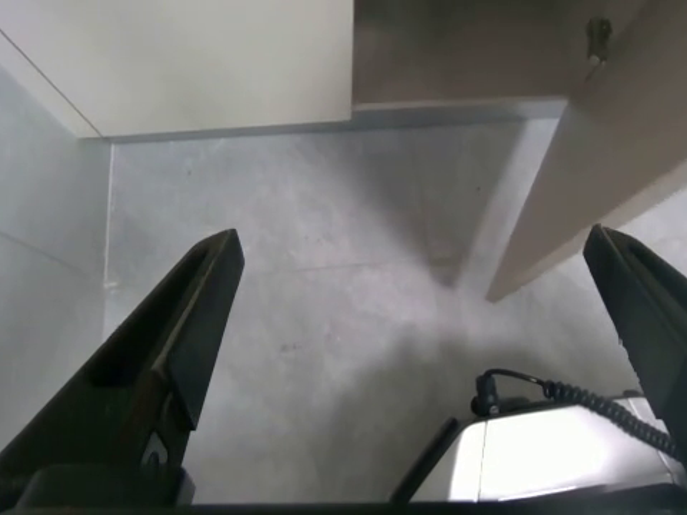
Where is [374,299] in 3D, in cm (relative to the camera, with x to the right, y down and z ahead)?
(5.5, 7.2, 80.0)

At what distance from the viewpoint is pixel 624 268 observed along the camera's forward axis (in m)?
0.12

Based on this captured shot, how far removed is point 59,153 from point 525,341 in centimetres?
78.8

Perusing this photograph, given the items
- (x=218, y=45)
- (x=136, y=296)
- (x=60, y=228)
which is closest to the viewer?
(x=218, y=45)

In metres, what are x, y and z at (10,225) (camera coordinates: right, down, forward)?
(-0.409, -0.040, 0.607)

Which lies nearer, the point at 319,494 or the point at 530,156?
the point at 319,494

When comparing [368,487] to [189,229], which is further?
[189,229]

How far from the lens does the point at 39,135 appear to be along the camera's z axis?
667 mm

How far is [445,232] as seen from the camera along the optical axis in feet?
2.73

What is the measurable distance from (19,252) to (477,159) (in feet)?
2.40

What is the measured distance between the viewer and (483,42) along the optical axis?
0.76 m

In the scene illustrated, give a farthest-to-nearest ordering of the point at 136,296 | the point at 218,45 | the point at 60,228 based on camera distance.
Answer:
the point at 136,296
the point at 60,228
the point at 218,45

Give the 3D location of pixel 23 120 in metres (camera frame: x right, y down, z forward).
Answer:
(-0.414, -0.178, 0.640)

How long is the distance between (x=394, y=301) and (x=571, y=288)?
323mm

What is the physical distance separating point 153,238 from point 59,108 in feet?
0.78

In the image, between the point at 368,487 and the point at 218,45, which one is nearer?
the point at 218,45

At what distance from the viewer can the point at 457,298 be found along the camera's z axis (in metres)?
0.80

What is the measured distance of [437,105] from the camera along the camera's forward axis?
74.5 centimetres

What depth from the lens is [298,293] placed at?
0.80 m

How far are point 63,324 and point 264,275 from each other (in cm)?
29.4

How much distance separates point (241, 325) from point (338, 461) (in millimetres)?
268

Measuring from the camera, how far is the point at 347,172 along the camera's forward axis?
33.97 inches

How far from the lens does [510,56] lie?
753mm
